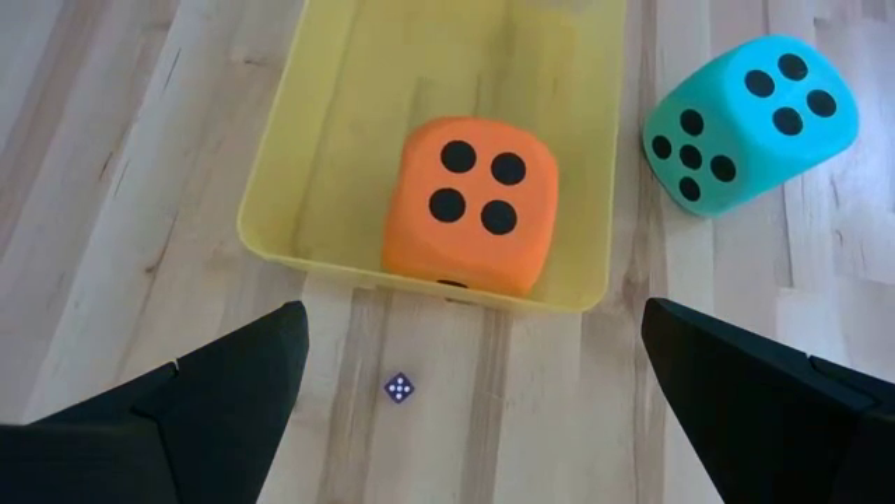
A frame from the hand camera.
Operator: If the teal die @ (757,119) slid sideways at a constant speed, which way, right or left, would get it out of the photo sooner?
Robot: right
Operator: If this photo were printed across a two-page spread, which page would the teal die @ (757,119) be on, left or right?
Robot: right
